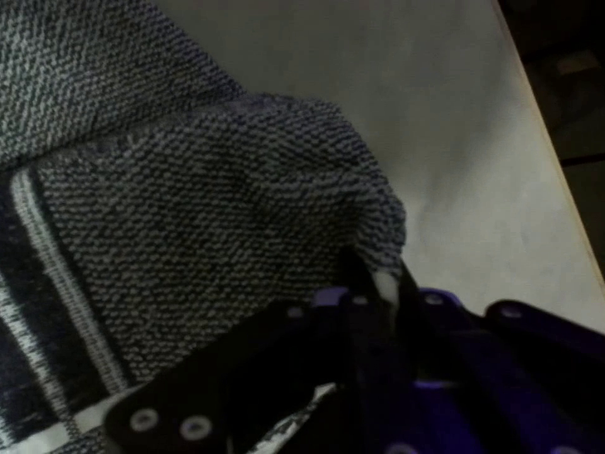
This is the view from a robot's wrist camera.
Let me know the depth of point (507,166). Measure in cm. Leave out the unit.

35.1

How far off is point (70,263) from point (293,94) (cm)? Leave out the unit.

15.0

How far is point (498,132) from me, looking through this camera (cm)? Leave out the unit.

34.3

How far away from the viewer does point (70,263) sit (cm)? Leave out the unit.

17.9

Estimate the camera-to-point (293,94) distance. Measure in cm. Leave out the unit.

26.3

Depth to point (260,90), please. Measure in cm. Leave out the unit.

25.4

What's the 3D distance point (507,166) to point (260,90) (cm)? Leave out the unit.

20.3

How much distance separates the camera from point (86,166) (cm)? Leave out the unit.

18.3

